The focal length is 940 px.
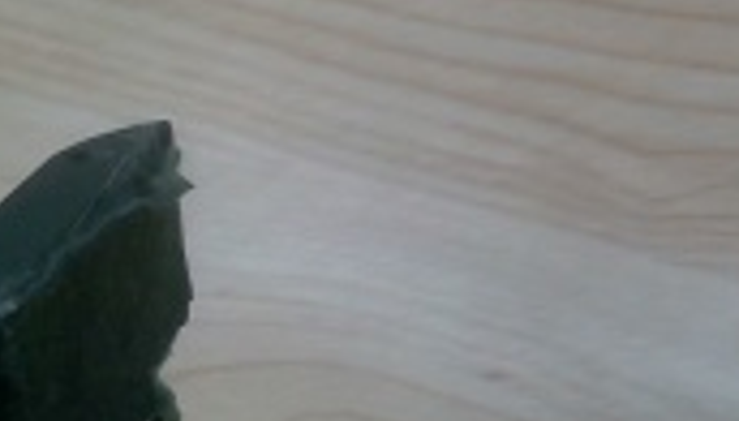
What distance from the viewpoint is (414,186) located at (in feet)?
0.540

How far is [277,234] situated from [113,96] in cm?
4.8

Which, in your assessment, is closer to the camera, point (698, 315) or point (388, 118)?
point (698, 315)

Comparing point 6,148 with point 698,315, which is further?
point 6,148

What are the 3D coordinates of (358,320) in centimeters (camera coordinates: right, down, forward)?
(-0.1, 1.8, 15.6)

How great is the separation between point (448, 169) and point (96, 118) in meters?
0.072

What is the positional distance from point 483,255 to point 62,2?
110 millimetres

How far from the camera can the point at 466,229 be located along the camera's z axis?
0.521 feet

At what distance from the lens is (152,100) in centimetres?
18.5

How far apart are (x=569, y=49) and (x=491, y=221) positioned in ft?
0.122

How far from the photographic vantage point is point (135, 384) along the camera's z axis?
8.6 centimetres

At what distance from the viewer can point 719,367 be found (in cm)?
14.0

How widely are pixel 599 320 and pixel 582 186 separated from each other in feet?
0.078

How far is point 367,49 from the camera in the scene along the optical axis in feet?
0.590

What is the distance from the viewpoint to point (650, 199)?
0.154 m

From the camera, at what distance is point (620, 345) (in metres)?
0.145

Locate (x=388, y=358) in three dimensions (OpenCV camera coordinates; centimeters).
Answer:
(0.4, 2.3, 15.2)

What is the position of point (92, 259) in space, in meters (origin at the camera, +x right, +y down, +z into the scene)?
(-0.022, 0.004, 0.077)

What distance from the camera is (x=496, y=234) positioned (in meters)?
0.157

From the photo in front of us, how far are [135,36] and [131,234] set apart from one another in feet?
0.394
